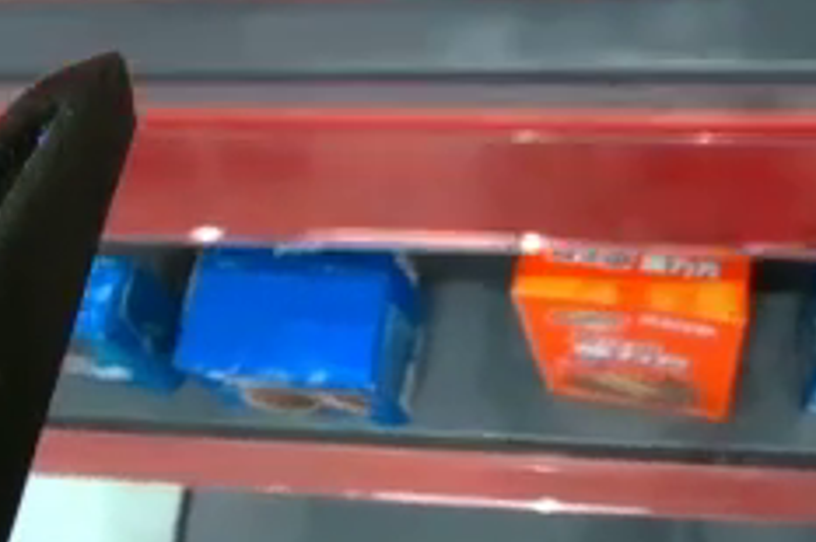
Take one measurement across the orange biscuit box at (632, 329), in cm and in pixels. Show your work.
Actual span ≈ 10.2 cm
Opposite edges: (524, 323), (744, 337)
Span in the image = sqrt((744 - 524)^2 + (337 - 323)^2) = 220 px
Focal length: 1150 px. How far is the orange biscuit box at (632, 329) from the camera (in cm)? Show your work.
Distance = focal length * actual span / span in the image = 1150 * 10.2 / 220 = 53.3 cm
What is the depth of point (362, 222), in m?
0.289
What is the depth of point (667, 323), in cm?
51.6
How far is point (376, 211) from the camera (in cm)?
28.6
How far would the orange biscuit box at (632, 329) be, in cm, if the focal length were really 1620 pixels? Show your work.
Distance = focal length * actual span / span in the image = 1620 * 10.2 / 220 = 75.1 cm
